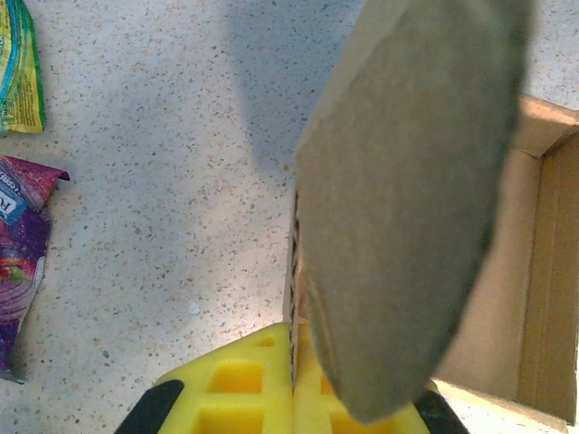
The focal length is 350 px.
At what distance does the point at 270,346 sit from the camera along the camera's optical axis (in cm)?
7.9

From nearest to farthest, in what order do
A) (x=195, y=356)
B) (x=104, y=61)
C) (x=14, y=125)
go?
(x=195, y=356), (x=14, y=125), (x=104, y=61)

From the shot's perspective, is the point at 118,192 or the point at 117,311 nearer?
the point at 117,311

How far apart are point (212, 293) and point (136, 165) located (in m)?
0.117

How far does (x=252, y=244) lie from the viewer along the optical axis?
254mm

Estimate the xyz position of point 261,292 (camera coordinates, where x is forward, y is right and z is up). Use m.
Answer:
(0.244, -0.020, -0.053)

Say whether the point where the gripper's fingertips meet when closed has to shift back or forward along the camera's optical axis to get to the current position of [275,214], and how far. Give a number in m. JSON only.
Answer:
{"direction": "forward", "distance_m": 0.168}

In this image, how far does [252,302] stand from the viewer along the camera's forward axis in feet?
0.795

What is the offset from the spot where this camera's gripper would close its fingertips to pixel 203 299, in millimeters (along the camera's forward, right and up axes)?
(150, -61, -23)

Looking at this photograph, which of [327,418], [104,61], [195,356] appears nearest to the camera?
[327,418]

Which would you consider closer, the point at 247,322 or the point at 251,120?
the point at 247,322

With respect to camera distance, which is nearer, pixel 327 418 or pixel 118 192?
pixel 327 418

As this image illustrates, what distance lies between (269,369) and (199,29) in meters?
0.321

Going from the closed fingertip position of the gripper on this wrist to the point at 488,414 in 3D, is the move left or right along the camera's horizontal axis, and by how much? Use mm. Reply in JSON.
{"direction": "right", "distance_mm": 125}

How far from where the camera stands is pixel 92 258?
9.87 inches

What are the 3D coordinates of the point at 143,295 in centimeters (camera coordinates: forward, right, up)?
(24.3, -10.1, -5.5)

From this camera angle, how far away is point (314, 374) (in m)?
0.066

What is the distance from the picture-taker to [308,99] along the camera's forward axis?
0.952 feet

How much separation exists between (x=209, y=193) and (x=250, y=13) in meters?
0.176

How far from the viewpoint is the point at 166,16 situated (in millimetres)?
316

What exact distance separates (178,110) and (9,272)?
16.6cm

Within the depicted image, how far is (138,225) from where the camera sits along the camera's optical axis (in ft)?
0.847

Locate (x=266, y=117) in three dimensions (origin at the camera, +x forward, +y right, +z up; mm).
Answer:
(285, -19, 80)

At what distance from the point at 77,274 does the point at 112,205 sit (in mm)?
54

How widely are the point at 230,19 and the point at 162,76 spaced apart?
0.270 ft

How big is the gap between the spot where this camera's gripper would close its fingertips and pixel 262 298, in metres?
0.153

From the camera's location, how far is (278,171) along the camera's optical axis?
10.68 inches
